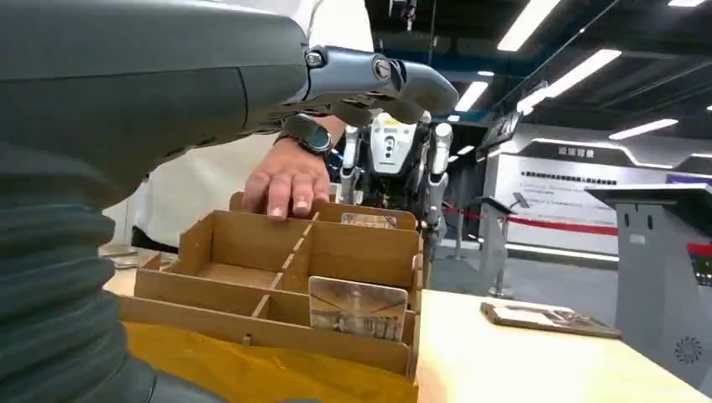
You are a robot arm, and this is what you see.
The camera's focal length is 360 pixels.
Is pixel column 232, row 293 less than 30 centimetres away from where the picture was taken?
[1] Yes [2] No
1

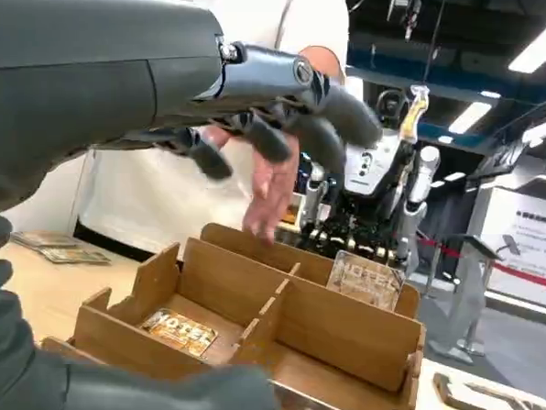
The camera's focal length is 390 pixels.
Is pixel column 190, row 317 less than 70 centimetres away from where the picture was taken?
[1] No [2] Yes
2

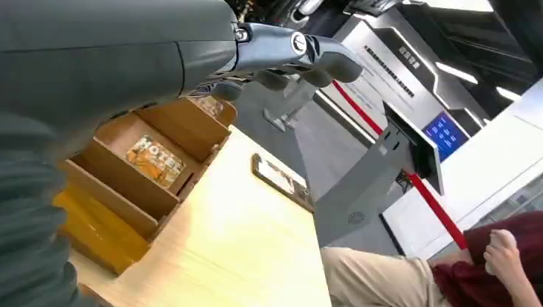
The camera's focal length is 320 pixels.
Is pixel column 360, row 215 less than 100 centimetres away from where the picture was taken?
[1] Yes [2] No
2

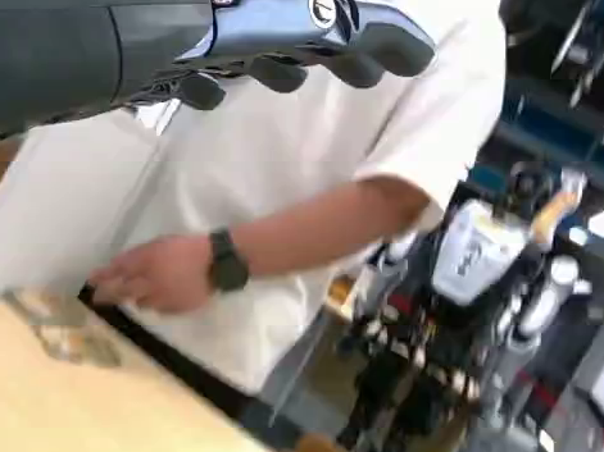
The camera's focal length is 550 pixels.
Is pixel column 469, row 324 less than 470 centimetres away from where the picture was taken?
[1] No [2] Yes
2

